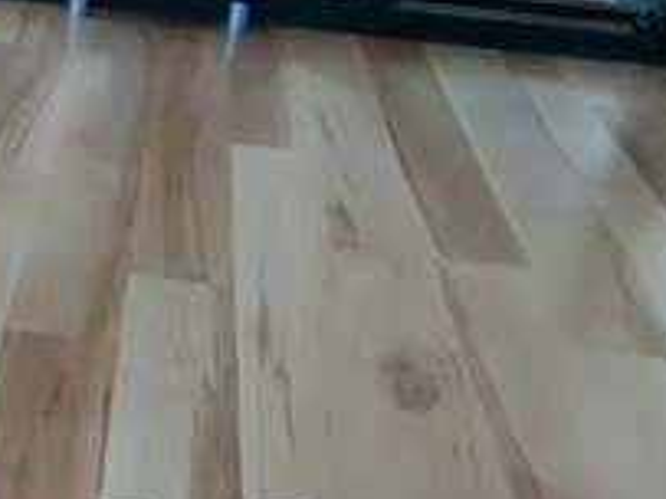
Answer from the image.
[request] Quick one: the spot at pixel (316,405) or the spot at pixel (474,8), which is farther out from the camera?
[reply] the spot at pixel (474,8)
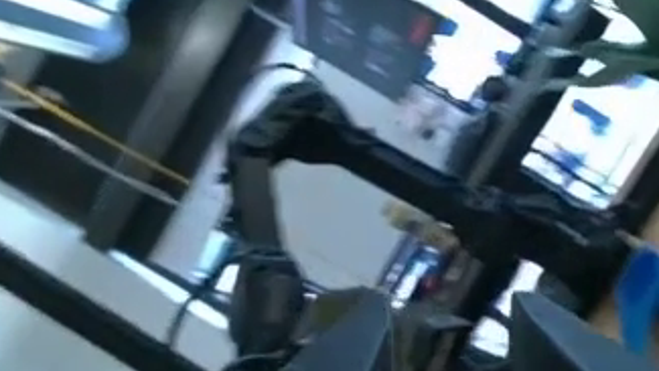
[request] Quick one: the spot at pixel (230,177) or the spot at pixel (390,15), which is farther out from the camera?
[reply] the spot at pixel (390,15)
